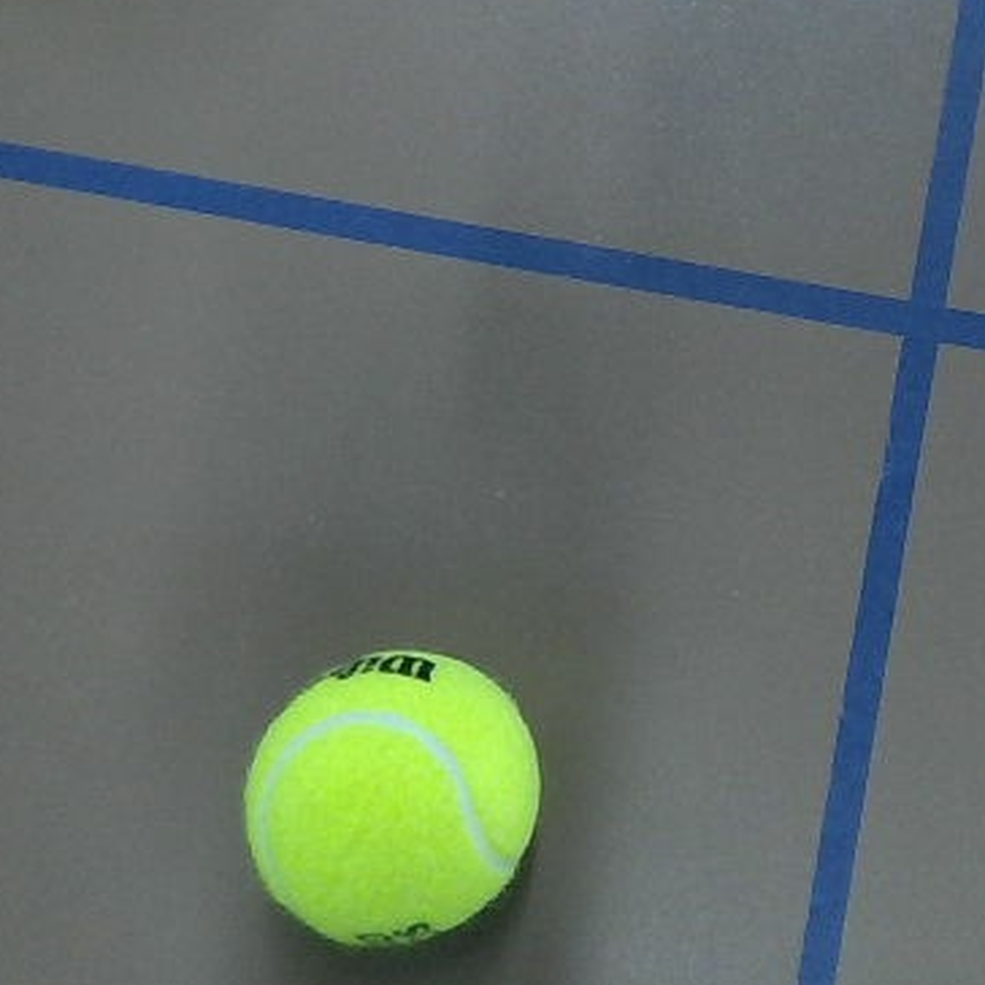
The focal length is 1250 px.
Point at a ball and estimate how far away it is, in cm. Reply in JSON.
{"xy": [393, 780], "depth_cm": 28.0}
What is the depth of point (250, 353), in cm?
35.0
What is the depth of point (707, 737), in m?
0.341
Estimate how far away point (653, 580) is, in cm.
34.5
